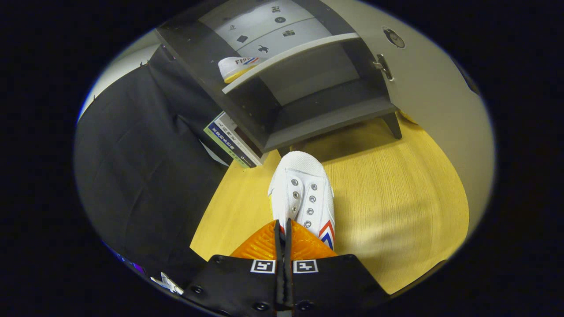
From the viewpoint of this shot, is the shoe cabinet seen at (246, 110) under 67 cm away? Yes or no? Yes
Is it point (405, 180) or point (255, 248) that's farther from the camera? Point (405, 180)
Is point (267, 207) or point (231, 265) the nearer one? Point (231, 265)
